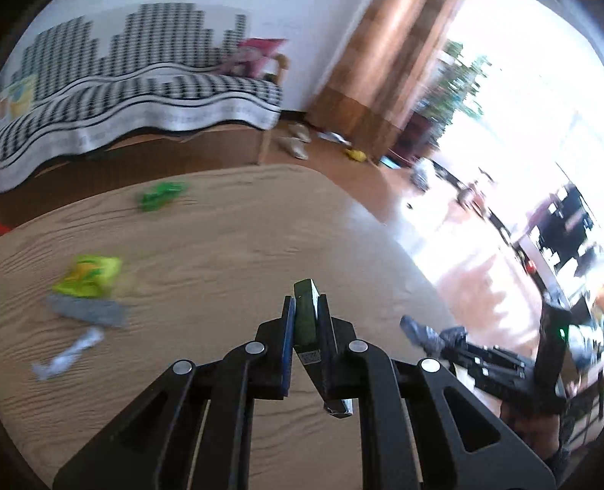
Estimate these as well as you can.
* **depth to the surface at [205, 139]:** 133.1 cm.
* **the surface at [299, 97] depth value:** 184.6 cm.
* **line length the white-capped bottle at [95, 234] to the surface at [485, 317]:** Not in view.
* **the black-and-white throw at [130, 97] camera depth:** 53.6 cm.
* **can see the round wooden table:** Yes.
